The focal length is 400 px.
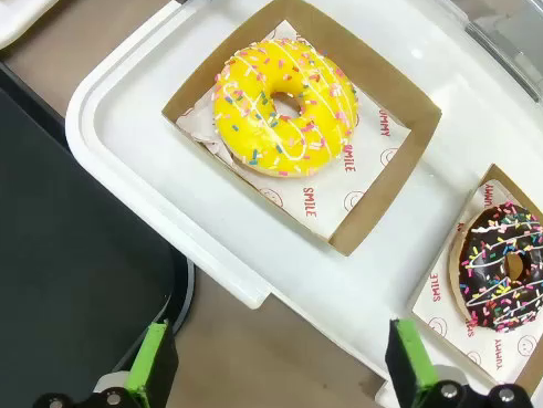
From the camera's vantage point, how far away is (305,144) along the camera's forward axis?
0.778ft

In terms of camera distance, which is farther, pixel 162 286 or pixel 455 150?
pixel 455 150

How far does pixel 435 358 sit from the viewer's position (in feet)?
0.856

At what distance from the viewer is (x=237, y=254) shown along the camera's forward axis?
25.0 centimetres

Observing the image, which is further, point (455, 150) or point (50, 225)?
point (455, 150)

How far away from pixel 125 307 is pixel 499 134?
32.5cm

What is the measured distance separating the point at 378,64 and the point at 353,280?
0.494ft

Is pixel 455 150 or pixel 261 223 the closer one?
pixel 261 223

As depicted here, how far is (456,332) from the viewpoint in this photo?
0.861ft

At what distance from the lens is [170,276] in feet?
0.811

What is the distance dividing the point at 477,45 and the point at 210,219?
276mm

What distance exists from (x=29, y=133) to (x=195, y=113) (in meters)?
0.125

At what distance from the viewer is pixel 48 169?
0.810ft

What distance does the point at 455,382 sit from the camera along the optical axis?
91mm

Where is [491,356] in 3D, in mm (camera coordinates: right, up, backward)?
(173, -119, -264)

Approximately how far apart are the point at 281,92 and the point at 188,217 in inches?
4.01

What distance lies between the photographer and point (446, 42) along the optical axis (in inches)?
12.32

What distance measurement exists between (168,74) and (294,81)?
0.295 ft

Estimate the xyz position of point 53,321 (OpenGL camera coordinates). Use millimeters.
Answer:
(-145, -78, -231)

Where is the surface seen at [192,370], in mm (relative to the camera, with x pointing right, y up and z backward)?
(-51, -108, -240)

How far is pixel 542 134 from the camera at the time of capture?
1.038 ft
